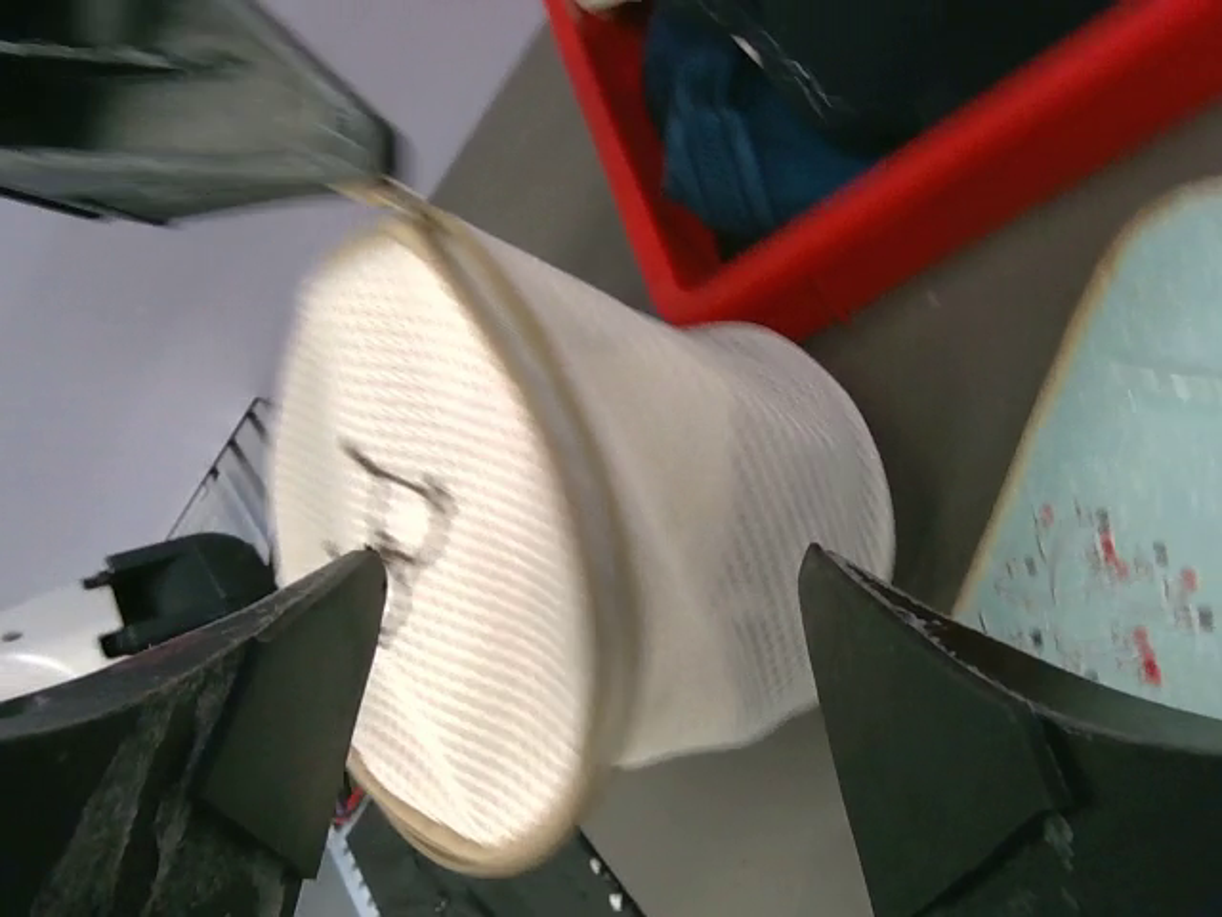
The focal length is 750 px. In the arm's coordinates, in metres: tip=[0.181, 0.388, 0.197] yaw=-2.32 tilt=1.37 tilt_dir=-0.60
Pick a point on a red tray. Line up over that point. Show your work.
Red tray: at (1131, 75)
Where the gripper would land: (729, 625)
Offset right in the image ≈ 0.133 m
Offset up in the image ≈ 0.181 m
Image right, in the arm's axes = (cos(yaw), sin(yaw)) = (cos(-2.32), sin(-2.32)) = (-0.681, -0.732)
Image up, in the arm's axes = (-sin(yaw), cos(yaw)) = (0.732, -0.681)
Move = offset right × image right + offset up × image up = 0.133 × (-0.681, -0.732) + 0.181 × (0.732, -0.681) = (0.042, -0.221) m
Goal = tip + move = (0.181, 0.388) + (0.042, -0.221) = (0.223, 0.167) m
Distance to move = √(0.042² + (-0.221)²) = 0.225 m
Lined up already (within 0.02 m)? 0.225 ≥ 0.02, so no
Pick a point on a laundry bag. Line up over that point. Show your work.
Laundry bag: at (592, 488)
Where the gripper would land: (729, 625)
Offset right in the image ≈ 0.000 m
Offset up in the image ≈ 0.018 m
Image right, in the arm's axes = (cos(yaw), sin(yaw)) = (cos(-2.32), sin(-2.32)) = (-0.681, -0.732)
Image up, in the arm's axes = (-sin(yaw), cos(yaw)) = (0.732, -0.681)
Move = offset right × image right + offset up × image up = 0.000 × (-0.681, -0.732) + 0.018 × (0.732, -0.681) = (0.013, -0.012) m
Goal = tip + move = (0.181, 0.388) + (0.013, -0.012) = (0.194, 0.376) m
Distance to move = √(0.013² + (-0.012)²) = 0.018 m
Lined up already (within 0.02 m)? 0.018 < 0.02, so yes
